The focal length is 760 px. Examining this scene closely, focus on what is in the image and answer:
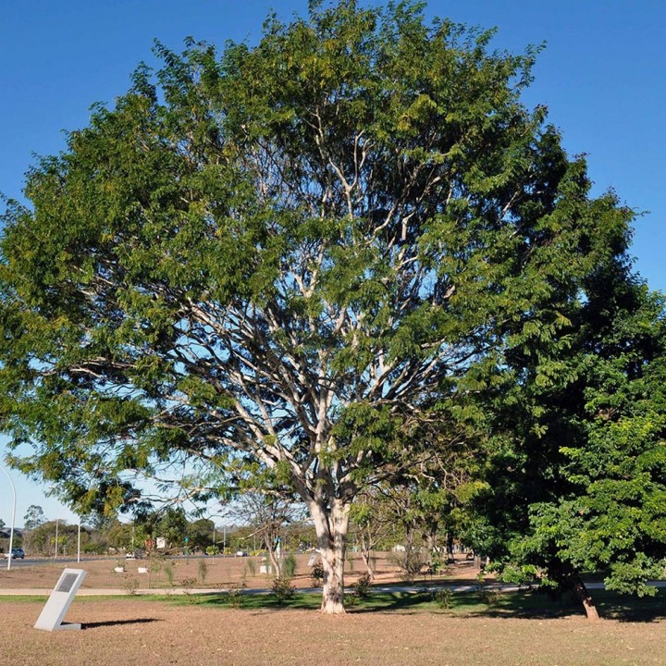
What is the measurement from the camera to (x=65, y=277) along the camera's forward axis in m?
16.1

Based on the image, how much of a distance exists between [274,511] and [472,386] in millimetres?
8442

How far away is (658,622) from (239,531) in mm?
14170

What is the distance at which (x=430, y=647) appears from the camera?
44.1 ft

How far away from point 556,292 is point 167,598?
19.6m

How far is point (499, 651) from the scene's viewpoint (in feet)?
42.8

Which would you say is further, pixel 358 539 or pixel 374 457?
pixel 358 539

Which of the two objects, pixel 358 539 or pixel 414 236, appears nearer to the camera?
pixel 414 236

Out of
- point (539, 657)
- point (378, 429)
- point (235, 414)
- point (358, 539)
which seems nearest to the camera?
point (539, 657)

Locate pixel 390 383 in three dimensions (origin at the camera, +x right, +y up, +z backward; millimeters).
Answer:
(1475, -1287, -19516)

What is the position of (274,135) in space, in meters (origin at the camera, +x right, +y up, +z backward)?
(-1.36, 4.56, -17.66)

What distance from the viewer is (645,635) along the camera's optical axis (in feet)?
51.2

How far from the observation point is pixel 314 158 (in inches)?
746

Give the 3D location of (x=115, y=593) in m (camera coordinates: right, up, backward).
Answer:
(-9.33, -11.15, -32.75)

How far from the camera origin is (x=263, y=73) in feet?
56.1

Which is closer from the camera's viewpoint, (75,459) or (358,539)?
(75,459)

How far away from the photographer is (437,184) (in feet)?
60.8

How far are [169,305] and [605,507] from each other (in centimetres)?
1040

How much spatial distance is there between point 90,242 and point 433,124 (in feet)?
26.5

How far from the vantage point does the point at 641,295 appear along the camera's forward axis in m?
18.5

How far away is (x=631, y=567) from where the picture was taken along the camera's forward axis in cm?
1609

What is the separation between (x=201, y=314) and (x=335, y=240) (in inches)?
138

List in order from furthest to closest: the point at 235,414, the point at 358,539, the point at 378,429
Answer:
the point at 358,539 > the point at 235,414 > the point at 378,429
